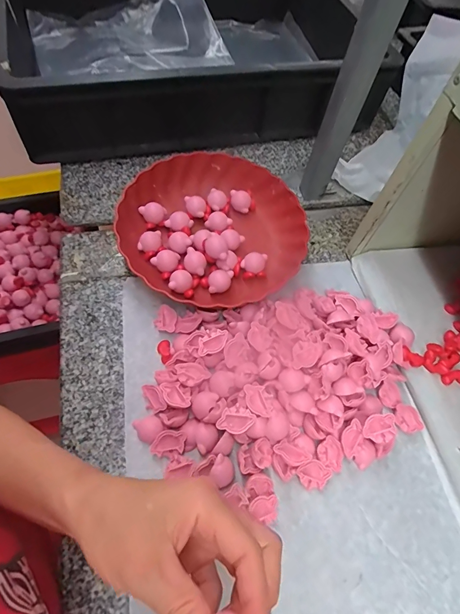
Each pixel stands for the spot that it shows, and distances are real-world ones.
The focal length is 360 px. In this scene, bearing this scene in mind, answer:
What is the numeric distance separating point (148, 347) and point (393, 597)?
0.344 m

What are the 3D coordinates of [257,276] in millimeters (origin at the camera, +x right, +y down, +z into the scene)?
(36, -41, 474)

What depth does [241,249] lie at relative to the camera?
521 mm

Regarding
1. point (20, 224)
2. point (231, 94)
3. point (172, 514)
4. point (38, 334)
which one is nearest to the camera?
point (172, 514)

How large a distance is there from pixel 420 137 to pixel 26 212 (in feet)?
2.326

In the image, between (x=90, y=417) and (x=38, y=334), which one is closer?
(x=90, y=417)

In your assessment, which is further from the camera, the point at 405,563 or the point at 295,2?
the point at 295,2

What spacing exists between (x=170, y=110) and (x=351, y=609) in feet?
2.084

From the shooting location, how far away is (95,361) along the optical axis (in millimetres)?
408

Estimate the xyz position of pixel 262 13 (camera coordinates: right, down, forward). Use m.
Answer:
(0.070, -0.639, 0.774)

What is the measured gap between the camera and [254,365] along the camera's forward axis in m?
0.395

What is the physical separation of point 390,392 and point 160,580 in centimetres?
32.5

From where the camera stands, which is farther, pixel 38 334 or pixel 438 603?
pixel 38 334

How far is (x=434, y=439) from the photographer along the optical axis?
1.302 feet

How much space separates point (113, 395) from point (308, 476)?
0.730ft

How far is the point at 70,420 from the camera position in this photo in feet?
1.232

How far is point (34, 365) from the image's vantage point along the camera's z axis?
2.260 ft

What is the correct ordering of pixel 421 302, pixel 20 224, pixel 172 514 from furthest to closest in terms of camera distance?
1. pixel 20 224
2. pixel 421 302
3. pixel 172 514

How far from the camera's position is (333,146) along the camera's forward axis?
478mm

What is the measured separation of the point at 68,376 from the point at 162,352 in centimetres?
10.6

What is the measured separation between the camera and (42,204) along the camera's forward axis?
726 millimetres

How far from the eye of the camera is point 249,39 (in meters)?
0.799

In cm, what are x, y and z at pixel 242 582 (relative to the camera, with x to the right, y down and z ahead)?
(0.6, 13.6, 17.6)
